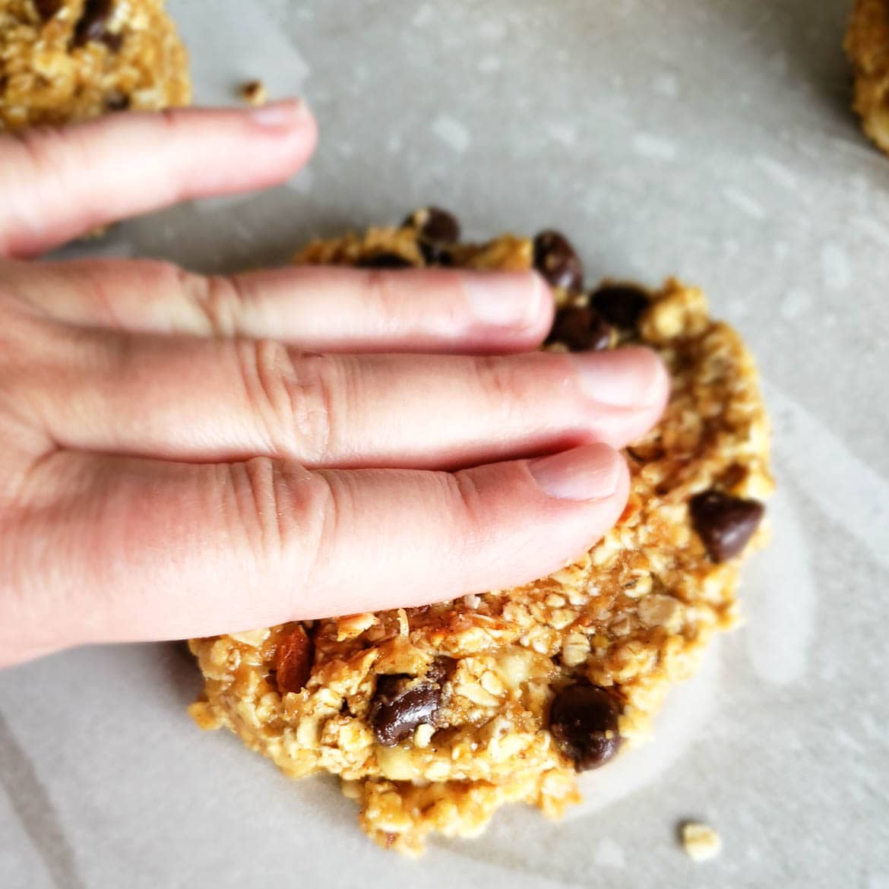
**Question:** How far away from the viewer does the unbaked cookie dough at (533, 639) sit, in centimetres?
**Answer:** About 18.4 centimetres

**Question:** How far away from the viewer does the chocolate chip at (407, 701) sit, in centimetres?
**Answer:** About 17.4 centimetres

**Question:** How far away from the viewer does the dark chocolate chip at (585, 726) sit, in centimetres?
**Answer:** About 17.7 centimetres

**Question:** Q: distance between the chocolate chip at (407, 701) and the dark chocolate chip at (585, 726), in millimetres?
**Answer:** About 23 millimetres

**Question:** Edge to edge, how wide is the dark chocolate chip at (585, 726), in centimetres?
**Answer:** About 0.9 centimetres

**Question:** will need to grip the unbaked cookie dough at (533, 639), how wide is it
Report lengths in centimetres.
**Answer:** About 8.3 centimetres

